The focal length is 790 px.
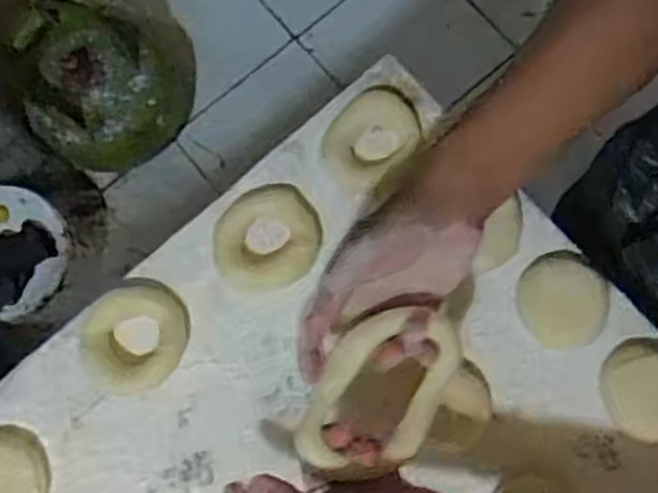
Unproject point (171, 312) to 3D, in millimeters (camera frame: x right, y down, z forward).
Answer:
(-109, 46, 563)

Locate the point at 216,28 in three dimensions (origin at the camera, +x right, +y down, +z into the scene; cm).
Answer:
(-20.9, -40.9, 151.9)

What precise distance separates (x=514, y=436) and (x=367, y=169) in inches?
8.42

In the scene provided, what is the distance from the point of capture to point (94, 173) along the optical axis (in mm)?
1448

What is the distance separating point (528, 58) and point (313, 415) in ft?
0.800

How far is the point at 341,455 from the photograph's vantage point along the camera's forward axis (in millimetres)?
444

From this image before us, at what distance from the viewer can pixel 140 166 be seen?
58.24 inches

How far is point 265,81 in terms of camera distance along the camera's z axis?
4.948 ft

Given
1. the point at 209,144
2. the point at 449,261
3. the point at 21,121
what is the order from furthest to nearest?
1. the point at 209,144
2. the point at 21,121
3. the point at 449,261

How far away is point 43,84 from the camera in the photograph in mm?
1303

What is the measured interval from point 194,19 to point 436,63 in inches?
18.50

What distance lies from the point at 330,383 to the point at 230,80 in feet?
3.683

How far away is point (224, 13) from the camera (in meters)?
1.536

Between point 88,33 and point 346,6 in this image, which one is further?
point 346,6

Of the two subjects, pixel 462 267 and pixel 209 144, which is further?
pixel 209 144

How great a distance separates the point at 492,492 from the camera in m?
0.514

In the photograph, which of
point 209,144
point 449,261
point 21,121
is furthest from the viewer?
point 209,144

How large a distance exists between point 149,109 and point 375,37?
0.455 metres

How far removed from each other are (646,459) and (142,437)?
34.7 cm

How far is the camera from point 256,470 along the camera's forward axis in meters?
0.547

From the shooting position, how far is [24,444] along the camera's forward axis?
56.3cm

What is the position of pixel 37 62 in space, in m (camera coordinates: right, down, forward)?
(-0.458, -0.290, 1.305)

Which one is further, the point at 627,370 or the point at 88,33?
the point at 88,33
